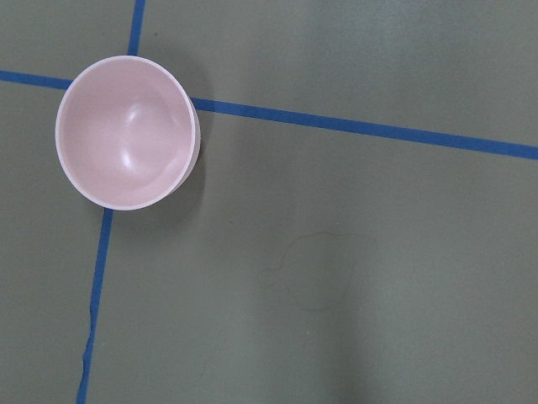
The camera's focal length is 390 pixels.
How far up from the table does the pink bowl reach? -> I'd say 52 mm.
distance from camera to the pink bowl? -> The pink bowl sits about 356 mm away.
